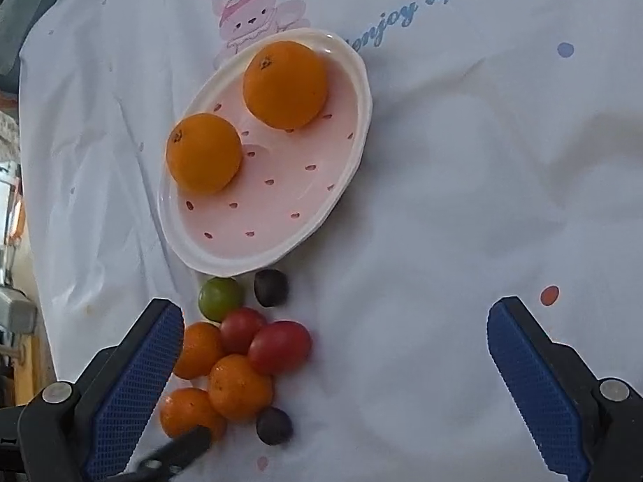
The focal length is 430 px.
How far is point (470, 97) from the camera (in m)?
0.238
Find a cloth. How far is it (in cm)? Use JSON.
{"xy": [633, 36], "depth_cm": 18.5}
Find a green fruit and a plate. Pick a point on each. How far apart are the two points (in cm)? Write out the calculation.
Green fruit: at (221, 295), depth ≈ 27.6 cm
Plate: at (291, 178), depth ≈ 30.6 cm
Difference in the image plane ≈ 9.1 cm
Depth difference = 30.6 - 27.6 = 3.0 cm
Distance = √(difference in the image plane² + depth difference²) = √(9.1² + 3.0²) = 9.6 cm
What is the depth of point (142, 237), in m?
0.353
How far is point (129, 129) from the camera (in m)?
0.430
